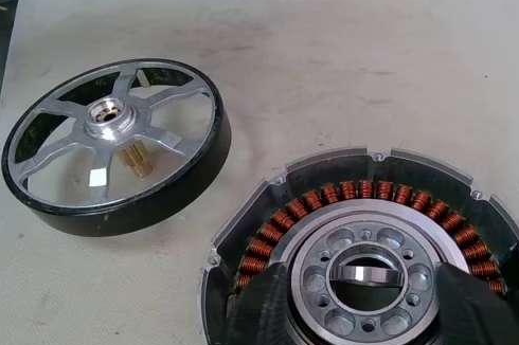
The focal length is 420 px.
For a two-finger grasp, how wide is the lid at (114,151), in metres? 0.085 metres
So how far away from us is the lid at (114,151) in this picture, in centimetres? 16.0 centimetres
